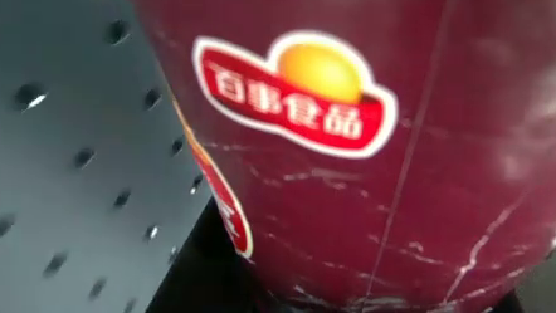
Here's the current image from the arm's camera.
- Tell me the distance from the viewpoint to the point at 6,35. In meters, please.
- 0.087 meters
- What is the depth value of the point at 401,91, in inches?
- 1.4 inches
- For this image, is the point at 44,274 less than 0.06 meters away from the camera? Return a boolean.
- false
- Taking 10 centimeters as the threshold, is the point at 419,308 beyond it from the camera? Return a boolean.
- false
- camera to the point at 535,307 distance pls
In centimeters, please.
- 6.6 centimeters
